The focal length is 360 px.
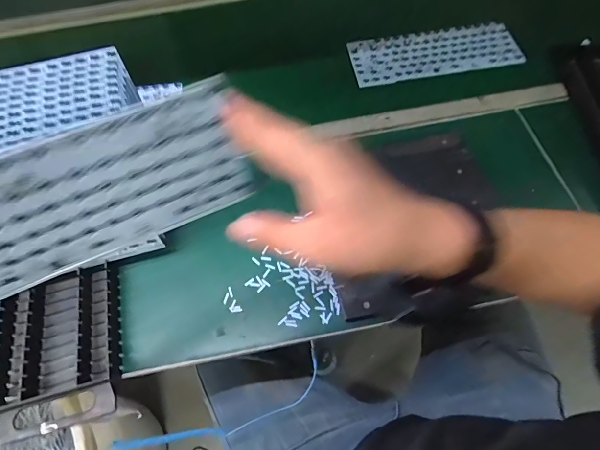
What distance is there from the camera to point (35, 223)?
0.799 ft

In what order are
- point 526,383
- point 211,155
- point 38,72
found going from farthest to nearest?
point 526,383 → point 38,72 → point 211,155

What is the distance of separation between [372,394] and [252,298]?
0.820 m

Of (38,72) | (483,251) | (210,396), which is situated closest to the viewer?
(483,251)

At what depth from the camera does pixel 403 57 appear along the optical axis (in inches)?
26.68

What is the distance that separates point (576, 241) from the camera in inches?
11.32

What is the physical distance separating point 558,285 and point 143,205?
35.9 cm

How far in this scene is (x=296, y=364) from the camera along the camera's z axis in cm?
63.1

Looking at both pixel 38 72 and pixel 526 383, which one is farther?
pixel 526 383

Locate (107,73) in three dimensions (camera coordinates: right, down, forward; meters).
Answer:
(-0.255, -0.201, 0.473)

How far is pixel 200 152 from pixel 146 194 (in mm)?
52

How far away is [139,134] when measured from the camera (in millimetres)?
226

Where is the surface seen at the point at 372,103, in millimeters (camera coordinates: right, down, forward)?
(128, -213, 625)

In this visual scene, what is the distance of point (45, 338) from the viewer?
456 mm

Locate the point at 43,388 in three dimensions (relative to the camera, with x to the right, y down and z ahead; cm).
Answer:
(-31.0, 19.8, 43.2)

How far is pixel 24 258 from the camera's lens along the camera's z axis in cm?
26.7

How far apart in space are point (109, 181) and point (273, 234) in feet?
0.393

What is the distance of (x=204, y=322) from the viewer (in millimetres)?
465

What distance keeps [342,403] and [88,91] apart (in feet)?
1.905

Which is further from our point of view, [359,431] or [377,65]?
[377,65]

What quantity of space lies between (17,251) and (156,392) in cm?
97.5

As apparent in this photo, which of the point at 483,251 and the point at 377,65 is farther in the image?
the point at 377,65

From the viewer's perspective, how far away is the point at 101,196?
0.821ft
